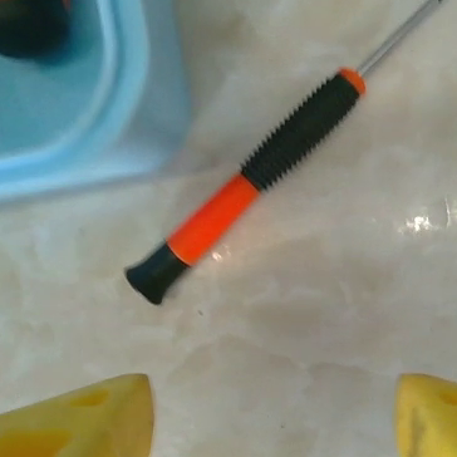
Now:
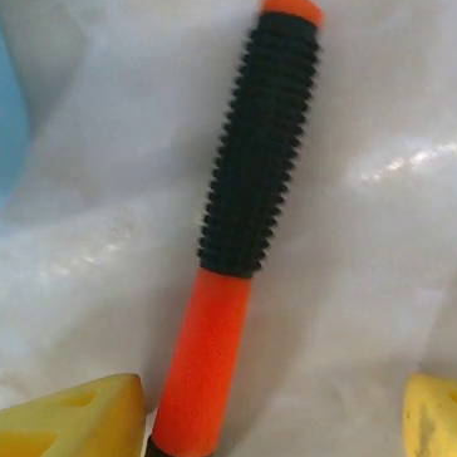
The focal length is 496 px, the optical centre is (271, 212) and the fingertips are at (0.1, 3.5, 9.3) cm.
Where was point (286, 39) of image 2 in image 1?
[339, 91]
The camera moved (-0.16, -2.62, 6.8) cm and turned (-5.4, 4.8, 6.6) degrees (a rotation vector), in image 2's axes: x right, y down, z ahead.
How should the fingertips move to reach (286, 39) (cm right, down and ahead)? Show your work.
In image 1: (339, 91)
Lens distortion: too large to triangulate
Depth ~ 7.8 cm
Right of the camera = (x - centre x) * depth / focal length = (286 - 271) * 7.8 / 496 = 0.2 cm
Down from the camera = (y - centre y) * depth / focal length = (39 - 212) * 7.8 / 496 = -2.7 cm
From the fingertips = (right, down, depth) - fingertips = (0.2, -2.7, 7.8) - (0.1, 3.5, 9.3) = (0.1, -6.2, -1.5) cm
Is that point where the fingertips would close? no
